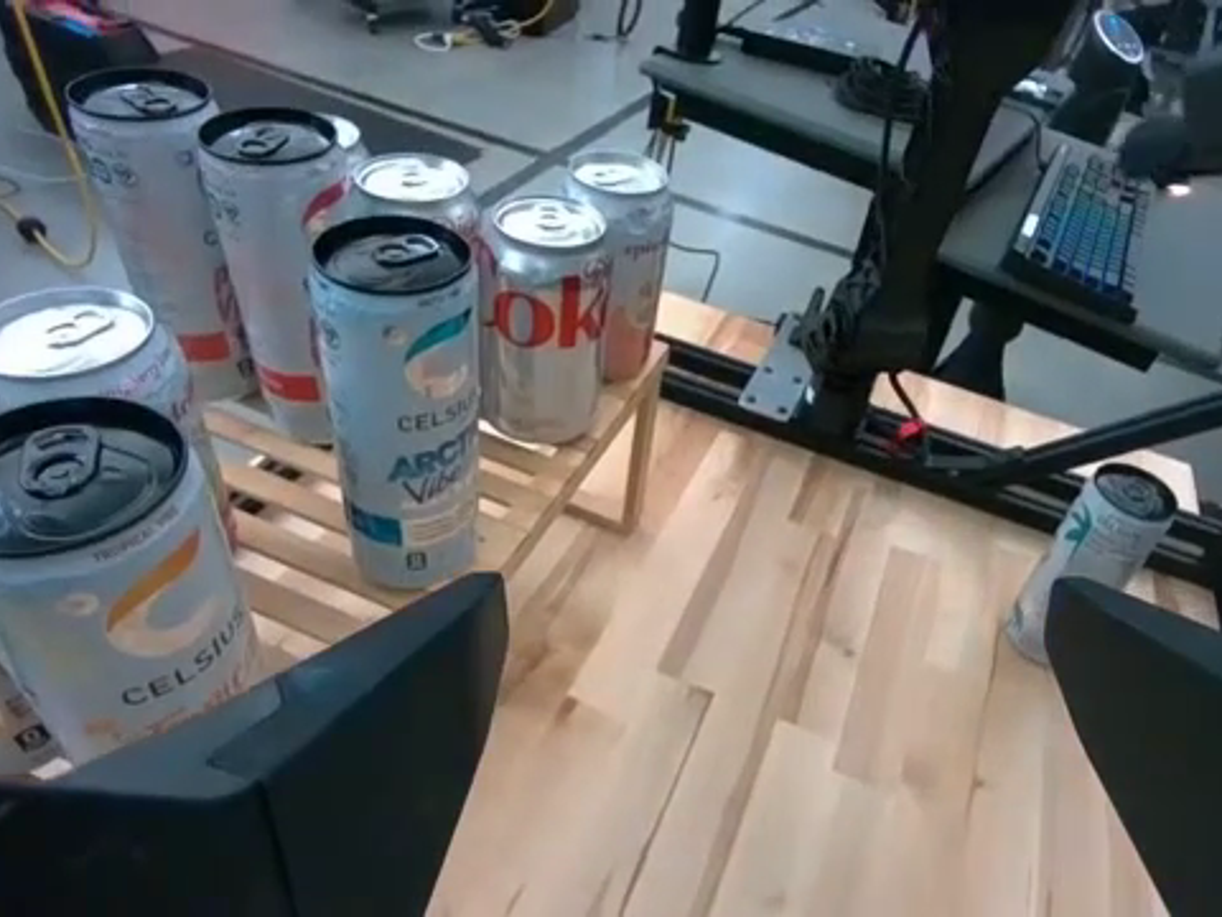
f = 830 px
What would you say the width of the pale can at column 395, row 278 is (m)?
0.053
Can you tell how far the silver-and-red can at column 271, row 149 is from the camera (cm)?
34.0
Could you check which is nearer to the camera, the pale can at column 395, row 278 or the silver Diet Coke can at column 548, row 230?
pale can
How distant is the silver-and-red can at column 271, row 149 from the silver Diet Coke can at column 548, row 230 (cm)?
11.9
